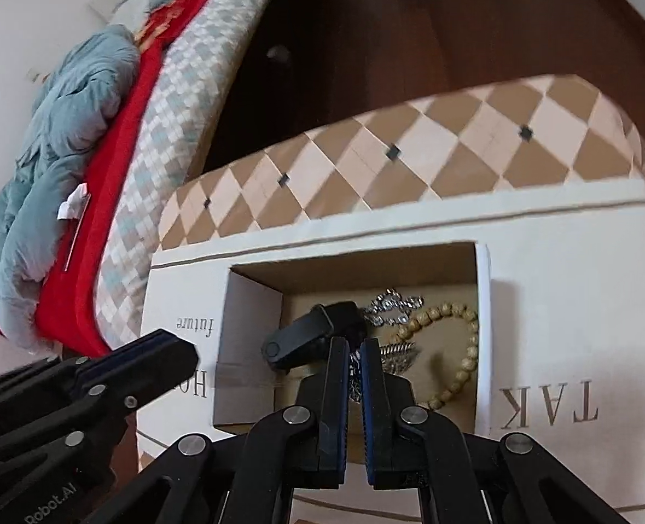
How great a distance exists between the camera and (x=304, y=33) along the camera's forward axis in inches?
50.96

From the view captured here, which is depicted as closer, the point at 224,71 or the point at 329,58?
the point at 224,71

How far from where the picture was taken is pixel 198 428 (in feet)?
1.030

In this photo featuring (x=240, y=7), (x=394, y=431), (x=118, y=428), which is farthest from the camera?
(x=240, y=7)

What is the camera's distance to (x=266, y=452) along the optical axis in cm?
6.8

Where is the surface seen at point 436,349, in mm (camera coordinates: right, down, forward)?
(80, 63, 225)

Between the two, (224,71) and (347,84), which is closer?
(224,71)

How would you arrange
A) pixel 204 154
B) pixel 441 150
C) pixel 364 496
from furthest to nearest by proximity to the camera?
pixel 204 154
pixel 441 150
pixel 364 496

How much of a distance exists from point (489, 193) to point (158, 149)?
0.554 m

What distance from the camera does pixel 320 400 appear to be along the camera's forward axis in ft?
0.291

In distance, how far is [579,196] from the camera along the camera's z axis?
0.654 feet

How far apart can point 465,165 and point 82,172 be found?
2.777 feet

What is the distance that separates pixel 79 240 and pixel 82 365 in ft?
1.773

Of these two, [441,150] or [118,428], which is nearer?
[118,428]

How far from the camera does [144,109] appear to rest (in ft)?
1.966

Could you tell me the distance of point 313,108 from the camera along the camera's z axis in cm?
106.5

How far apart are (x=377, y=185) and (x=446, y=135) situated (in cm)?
7.9

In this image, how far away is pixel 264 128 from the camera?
1.158 metres

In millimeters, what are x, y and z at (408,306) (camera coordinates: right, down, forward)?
(64, 33, 244)

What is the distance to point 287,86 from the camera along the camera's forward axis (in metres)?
1.185

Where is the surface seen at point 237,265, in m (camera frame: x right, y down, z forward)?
(-0.063, 0.003, 0.247)

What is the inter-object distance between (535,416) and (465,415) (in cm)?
5.0

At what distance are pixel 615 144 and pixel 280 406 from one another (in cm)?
36.9
